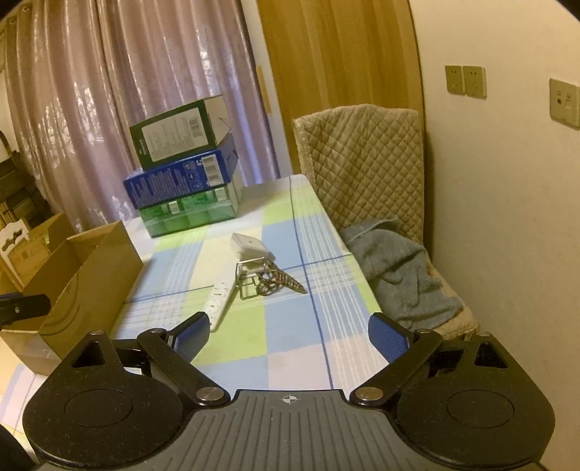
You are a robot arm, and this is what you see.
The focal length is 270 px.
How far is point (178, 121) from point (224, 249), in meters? My estimate is 0.317 meters.
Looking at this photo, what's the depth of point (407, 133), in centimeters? Roughly 75.3 centimeters.
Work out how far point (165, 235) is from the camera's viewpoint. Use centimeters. Point (165, 235) sits about 70.4 centimeters away.
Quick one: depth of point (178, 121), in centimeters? Around 53.7 centimeters.
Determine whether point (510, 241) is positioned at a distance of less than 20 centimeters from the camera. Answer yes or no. no
